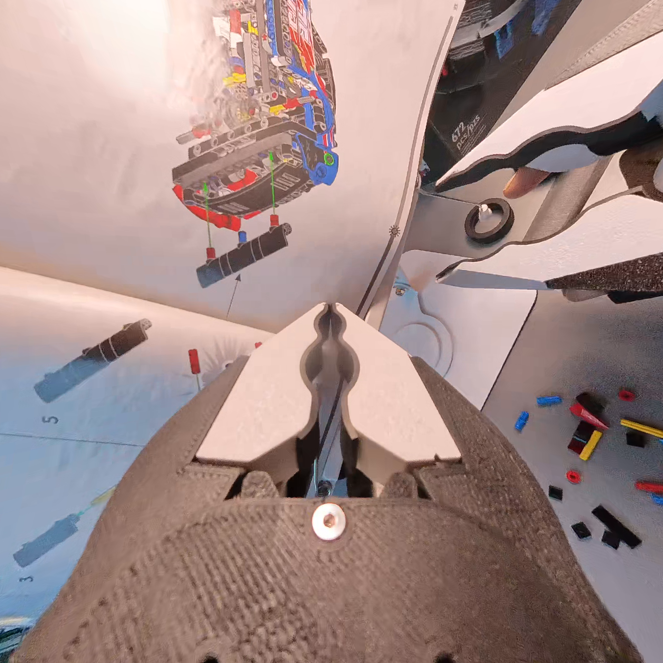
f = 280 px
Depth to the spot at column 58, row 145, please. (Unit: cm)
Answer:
About 11.6 cm
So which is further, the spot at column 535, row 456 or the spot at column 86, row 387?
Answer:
The spot at column 535, row 456
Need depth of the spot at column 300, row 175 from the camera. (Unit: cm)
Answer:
About 13.9 cm
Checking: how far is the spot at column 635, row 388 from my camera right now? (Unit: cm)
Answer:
About 19.3 cm
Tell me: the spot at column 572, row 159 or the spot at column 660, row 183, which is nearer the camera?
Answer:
The spot at column 660, row 183
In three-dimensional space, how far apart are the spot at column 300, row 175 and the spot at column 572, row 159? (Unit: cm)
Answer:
About 13.7 cm
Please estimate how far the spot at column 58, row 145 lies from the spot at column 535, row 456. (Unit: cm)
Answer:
About 34.9 cm
